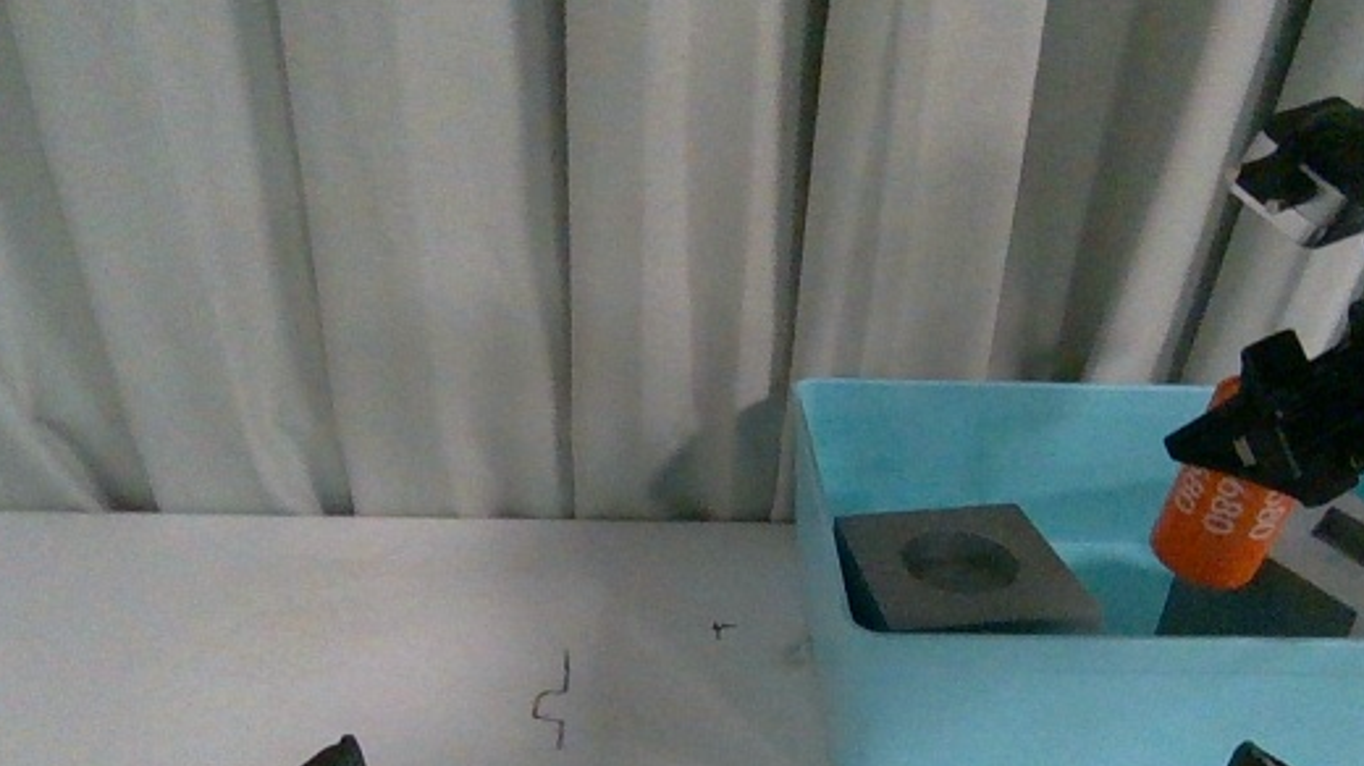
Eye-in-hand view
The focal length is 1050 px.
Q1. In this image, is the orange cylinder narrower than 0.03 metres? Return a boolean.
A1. false

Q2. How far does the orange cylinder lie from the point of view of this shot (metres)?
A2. approximately 0.426 metres

